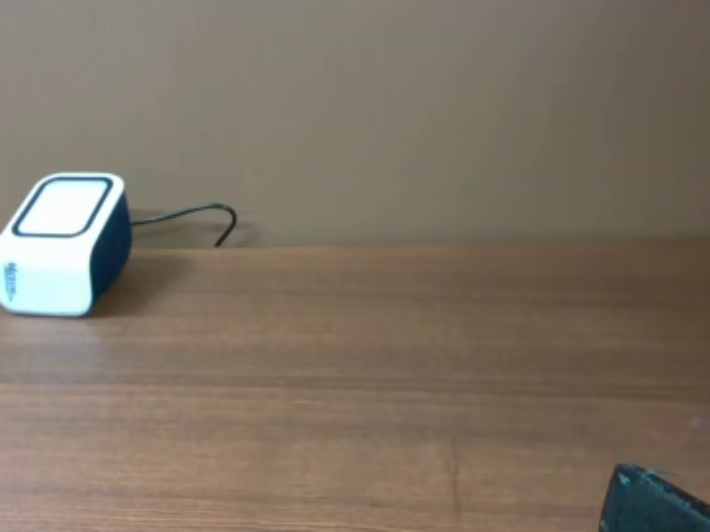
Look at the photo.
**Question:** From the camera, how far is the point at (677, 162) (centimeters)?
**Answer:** 62.0 cm

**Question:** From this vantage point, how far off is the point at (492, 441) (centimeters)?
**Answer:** 38.1 cm

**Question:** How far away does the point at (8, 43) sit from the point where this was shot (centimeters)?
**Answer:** 55.6 cm

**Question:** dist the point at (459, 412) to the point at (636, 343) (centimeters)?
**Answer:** 16.0 cm

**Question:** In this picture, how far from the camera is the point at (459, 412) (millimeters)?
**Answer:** 405 mm

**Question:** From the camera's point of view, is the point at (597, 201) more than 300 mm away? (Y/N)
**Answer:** Y

